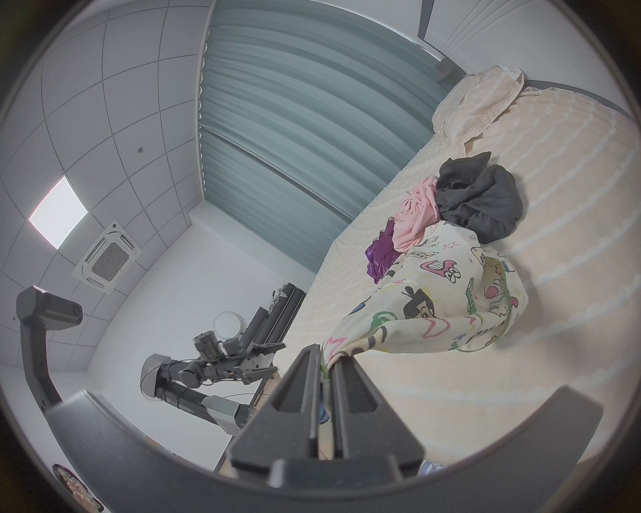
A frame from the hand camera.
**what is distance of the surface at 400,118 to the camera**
I'd say 107 cm.

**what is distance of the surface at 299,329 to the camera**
I'd say 115 cm.

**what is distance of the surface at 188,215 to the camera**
I'd say 289 cm.

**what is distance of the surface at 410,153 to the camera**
I'd say 124 cm.

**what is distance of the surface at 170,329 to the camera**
I'd say 227 cm.

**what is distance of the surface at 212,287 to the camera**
I'd say 286 cm.

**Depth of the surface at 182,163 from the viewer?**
The depth is 197 cm.

